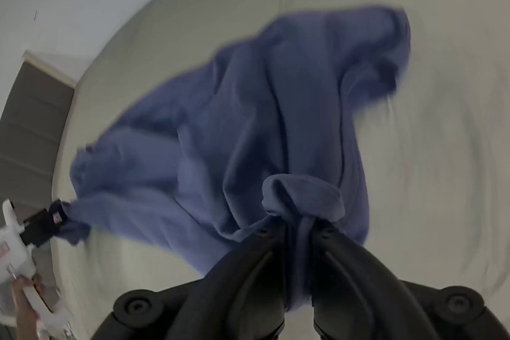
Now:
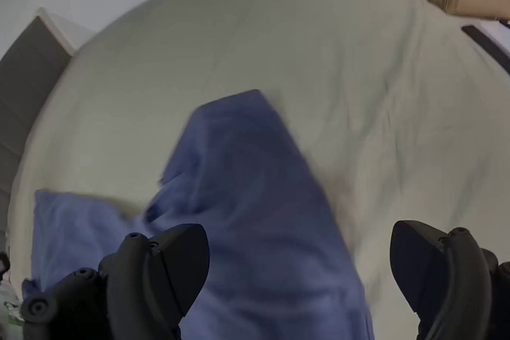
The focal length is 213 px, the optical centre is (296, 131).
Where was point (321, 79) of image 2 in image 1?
[453, 201]
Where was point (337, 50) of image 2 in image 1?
[467, 129]
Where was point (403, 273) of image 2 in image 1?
on the gripper
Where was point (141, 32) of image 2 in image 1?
[136, 65]
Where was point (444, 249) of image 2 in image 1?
on the gripper
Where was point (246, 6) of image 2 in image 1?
[276, 14]
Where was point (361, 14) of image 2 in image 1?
[472, 34]
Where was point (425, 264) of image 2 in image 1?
on the gripper
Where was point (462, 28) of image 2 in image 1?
out of view
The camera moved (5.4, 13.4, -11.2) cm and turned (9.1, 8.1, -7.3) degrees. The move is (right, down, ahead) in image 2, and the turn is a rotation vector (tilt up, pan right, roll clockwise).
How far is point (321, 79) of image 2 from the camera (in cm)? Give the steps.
In image 1: (453, 201)
Lens distortion: too large to triangulate
Estimated depth ≈ 22.8 cm
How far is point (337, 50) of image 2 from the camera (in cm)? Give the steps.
In image 1: (467, 129)
Lens distortion: too large to triangulate
Estimated depth ≈ 25.0 cm
